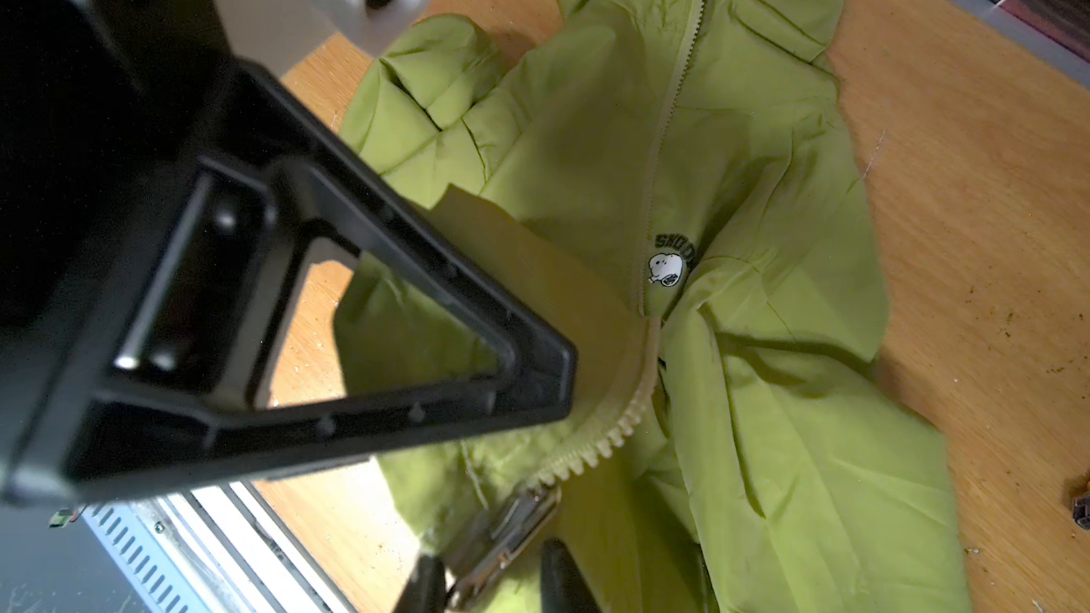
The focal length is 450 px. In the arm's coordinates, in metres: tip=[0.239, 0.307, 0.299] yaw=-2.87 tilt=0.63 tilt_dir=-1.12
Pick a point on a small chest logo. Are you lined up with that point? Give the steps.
Small chest logo: at (672, 263)
Going straight down, the gripper lands at: (482, 565)
Error right in the picture: about 0.115 m
Error up in the picture: about 0.122 m
Picture right, in the arm's axes = (cos(yaw), sin(yaw)) = (cos(-2.87), sin(-2.87)) = (-0.963, -0.268)
Picture up, in the arm's axes = (-sin(yaw), cos(yaw)) = (0.268, -0.963)
Move = error right * picture right + error up * picture up = 0.115 * (-0.963, -0.268) + 0.122 * (0.268, -0.963) = (-0.078, -0.148) m
New position = tip + move = (0.239, 0.307) + (-0.078, -0.148) = (0.161, 0.159) m
Distance to move = sqrt((-0.078)^2 + (-0.148)^2) = 0.167 m
Lined up (within 0.02 m)? 0.167 >= 0.02, so no
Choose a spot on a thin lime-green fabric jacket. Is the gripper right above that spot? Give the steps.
Thin lime-green fabric jacket: at (641, 174)
Going straight down, the gripper lands at: (482, 565)
Error right in the picture: about 0.098 m
Error up in the picture: about 0.194 m
Picture right, in the arm's axes = (cos(yaw), sin(yaw)) = (cos(-2.87), sin(-2.87)) = (-0.963, -0.268)
Picture up, in the arm's axes = (-sin(yaw), cos(yaw)) = (0.268, -0.963)
Move = error right * picture right + error up * picture up = 0.098 * (-0.963, -0.268) + 0.194 * (0.268, -0.963) = (-0.042, -0.213) m
New position = tip + move = (0.239, 0.307) + (-0.042, -0.213) = (0.197, 0.094) m
Distance to move = sqrt((-0.042)^2 + (-0.213)^2) = 0.217 m
Lined up (within 0.02 m)? 0.217 >= 0.02, so no
